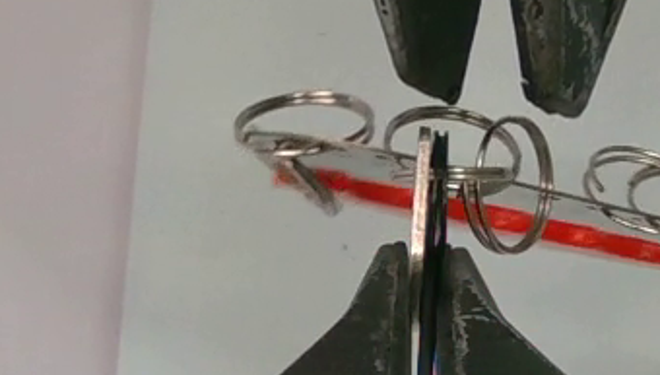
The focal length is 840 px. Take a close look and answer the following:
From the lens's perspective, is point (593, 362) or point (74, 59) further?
point (74, 59)

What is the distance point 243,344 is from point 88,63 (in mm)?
278

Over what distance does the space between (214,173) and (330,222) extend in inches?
5.42

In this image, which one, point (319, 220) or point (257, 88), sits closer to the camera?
point (319, 220)

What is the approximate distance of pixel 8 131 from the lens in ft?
2.240

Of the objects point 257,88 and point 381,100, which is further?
point 257,88

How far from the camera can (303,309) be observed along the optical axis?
0.569 m

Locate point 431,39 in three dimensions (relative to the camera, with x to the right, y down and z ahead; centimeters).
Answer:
(1.6, -2.3, 12.7)

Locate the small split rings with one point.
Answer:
(494, 177)

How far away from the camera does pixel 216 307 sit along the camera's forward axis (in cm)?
64.1

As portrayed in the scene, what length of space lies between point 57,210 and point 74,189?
22 millimetres

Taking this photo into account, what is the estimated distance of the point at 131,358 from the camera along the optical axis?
72.3 centimetres

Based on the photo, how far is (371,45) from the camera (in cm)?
53.8

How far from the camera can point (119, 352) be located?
0.738 meters

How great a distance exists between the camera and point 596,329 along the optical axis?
1.326ft

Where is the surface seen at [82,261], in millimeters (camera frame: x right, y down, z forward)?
(-201, 60, 725)

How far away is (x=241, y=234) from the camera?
0.626m
